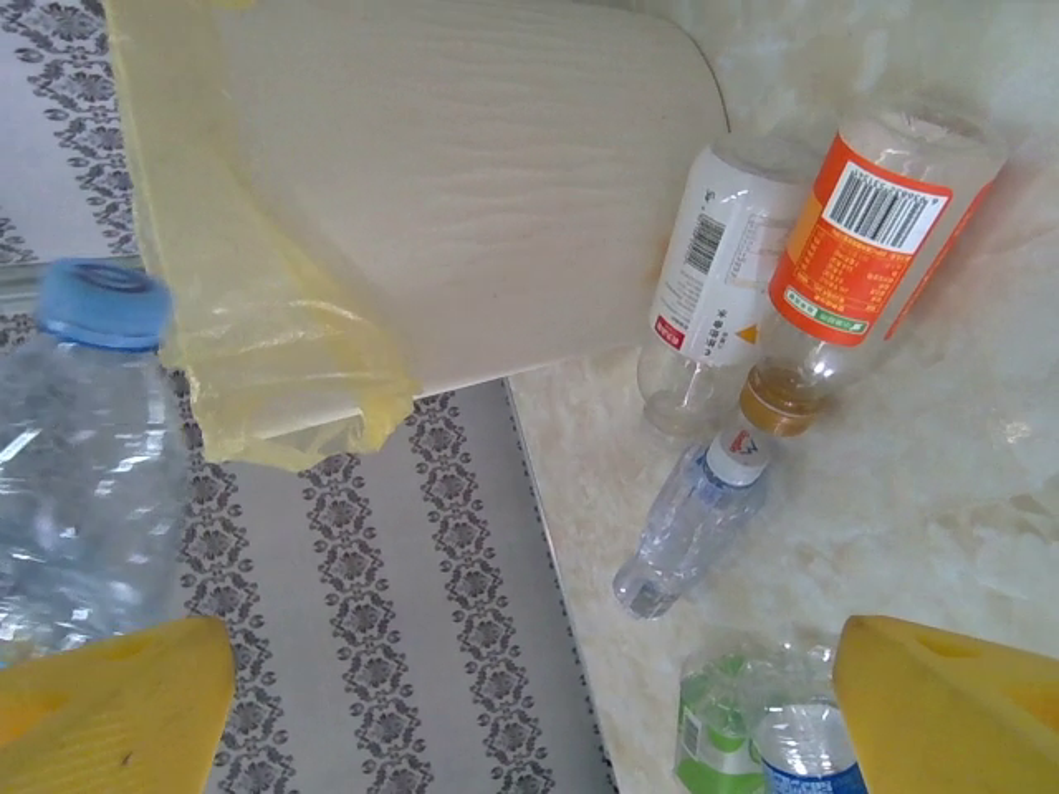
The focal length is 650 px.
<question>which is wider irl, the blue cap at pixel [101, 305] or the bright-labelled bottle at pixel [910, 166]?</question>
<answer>bright-labelled bottle</answer>
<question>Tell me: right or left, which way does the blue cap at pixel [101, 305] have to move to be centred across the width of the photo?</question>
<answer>right</answer>
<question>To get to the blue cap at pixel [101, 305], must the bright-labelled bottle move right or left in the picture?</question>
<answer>left</answer>
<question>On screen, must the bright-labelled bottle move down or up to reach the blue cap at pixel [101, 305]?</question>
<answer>down</answer>
